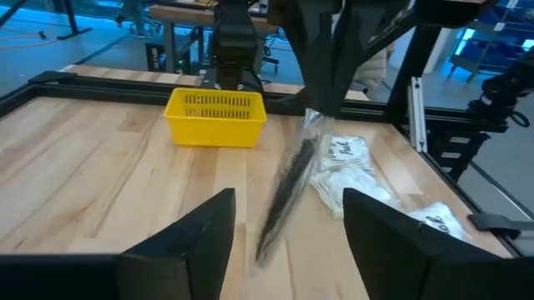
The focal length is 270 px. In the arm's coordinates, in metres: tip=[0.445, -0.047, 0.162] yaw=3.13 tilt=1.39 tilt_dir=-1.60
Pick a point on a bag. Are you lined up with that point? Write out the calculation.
Bag: pixel (284, 193)
Where the gripper would land if lowered straight down: below the image
Gap right in the image: about -0.002 m
Gap up in the image: about 0.011 m
Image right, in the arm's axes = (cos(yaw), sin(yaw)) = (cos(3.13), sin(3.13)) = (-1.000, 0.012)
Image up, in the arm's axes = (-sin(yaw), cos(yaw)) = (-0.012, -1.000)
Move = gap right * image right + gap up * image up = -0.002 * (-1.000, 0.012) + 0.011 * (-0.012, -1.000) = (0.002, -0.011) m
New position = tip + move = (0.445, -0.047) + (0.002, -0.011) = (0.447, -0.058) m
Distance to move = sqrt(0.002^2 + (-0.011)^2) = 0.011 m
Lined up (within 0.02 m)? 0.011 < 0.02, so yes
